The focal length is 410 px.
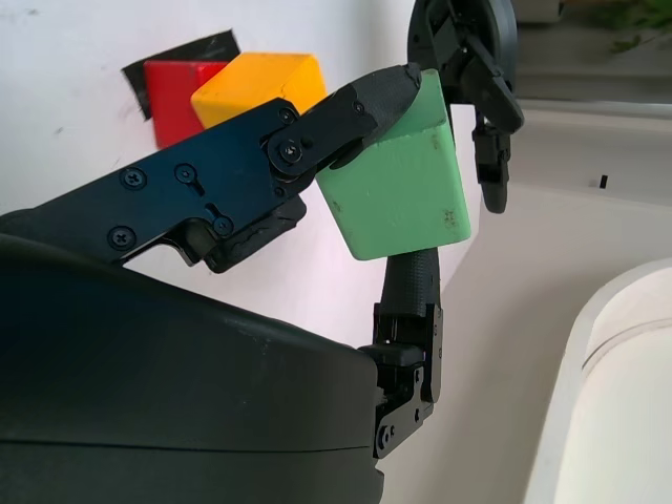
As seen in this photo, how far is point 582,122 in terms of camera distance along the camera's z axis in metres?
1.319

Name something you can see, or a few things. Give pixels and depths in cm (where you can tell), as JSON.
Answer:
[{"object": "yellow block", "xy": [260, 86], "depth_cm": 19.2}, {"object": "green block", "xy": [401, 180]}]

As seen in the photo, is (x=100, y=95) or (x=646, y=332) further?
(x=646, y=332)

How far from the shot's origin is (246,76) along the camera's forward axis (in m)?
0.202

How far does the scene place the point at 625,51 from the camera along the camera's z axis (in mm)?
1328

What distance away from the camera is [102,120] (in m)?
0.217

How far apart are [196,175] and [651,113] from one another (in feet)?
4.918

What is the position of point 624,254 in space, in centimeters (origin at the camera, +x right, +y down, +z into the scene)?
(66.5, 0.3, 97.3)

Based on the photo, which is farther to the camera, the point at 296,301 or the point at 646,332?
the point at 646,332

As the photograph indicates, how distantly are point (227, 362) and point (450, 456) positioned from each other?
84.2 centimetres

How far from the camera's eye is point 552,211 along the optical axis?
1.117 metres

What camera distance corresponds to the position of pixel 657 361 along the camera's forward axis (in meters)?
0.806

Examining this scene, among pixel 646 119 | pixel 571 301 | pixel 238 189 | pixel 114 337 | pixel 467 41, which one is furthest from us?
pixel 646 119

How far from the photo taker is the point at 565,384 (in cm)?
72.3

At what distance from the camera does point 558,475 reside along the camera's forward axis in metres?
0.634

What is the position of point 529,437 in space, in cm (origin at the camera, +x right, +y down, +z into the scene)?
(35.1, 34.9, 77.5)

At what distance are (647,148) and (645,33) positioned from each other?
40.8cm

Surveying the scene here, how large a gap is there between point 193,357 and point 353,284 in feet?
1.465
